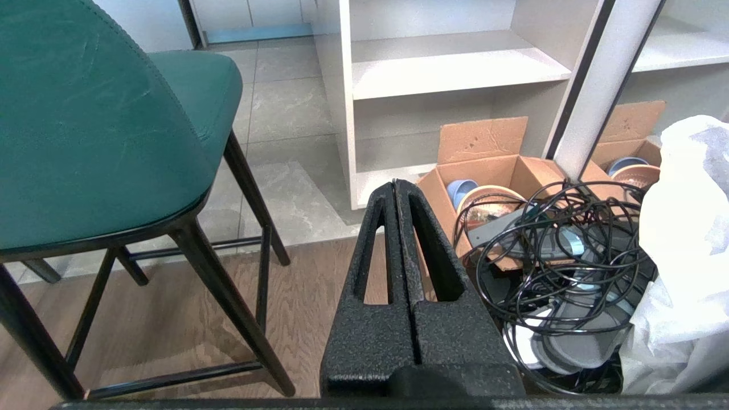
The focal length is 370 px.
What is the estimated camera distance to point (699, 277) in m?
0.47

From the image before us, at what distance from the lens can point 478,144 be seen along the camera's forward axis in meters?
1.00

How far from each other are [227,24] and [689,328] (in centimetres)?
260.9

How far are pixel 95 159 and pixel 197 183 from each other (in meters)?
0.12

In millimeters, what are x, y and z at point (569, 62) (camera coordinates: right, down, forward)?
(509, -356, 912)

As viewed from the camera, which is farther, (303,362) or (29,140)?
(303,362)

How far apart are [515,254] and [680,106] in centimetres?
91.6

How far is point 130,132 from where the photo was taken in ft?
1.12

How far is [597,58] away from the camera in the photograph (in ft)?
2.83

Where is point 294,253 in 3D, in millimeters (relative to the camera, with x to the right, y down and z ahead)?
(-212, 143, 1110)

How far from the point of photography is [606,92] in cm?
84.5

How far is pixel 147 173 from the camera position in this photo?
0.38 m

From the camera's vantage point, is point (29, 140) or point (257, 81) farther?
point (257, 81)

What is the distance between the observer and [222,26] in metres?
2.33

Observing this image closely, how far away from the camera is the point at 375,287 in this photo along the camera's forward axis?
3.322ft

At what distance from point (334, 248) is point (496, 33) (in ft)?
2.69

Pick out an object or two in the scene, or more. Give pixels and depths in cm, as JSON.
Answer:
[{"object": "teal stool", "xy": [85, 124], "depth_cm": 31.3}]

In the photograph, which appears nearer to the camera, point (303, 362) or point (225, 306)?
point (225, 306)
